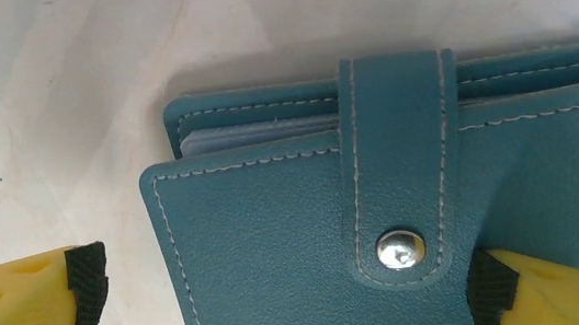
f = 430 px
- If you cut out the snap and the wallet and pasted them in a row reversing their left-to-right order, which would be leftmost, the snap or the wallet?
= the snap
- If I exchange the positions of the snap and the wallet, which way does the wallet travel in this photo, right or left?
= right
